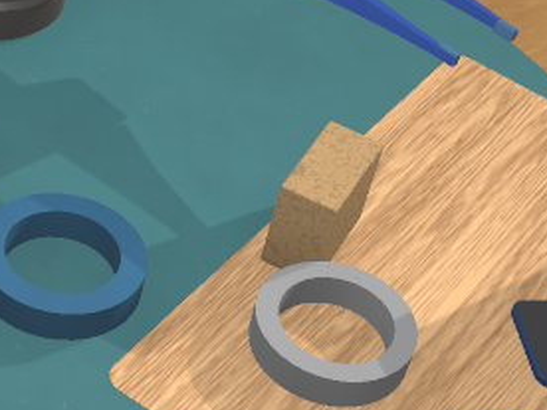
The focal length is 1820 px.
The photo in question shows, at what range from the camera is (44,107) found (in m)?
1.303

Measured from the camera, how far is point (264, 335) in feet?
3.763

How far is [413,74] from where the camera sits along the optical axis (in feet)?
4.658

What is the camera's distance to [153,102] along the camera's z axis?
1333mm

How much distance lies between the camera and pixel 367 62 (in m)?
1.419

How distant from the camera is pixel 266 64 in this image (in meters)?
1.392

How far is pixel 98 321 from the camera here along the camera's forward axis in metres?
1.140

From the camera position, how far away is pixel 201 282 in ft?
3.954
